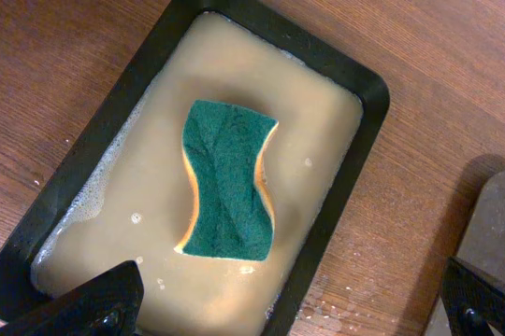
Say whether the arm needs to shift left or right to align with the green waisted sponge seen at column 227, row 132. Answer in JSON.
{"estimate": "left"}
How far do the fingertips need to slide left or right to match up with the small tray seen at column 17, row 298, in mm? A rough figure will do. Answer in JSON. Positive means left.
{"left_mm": 182}
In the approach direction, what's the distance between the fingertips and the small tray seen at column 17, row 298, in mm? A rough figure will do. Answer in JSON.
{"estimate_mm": 70}
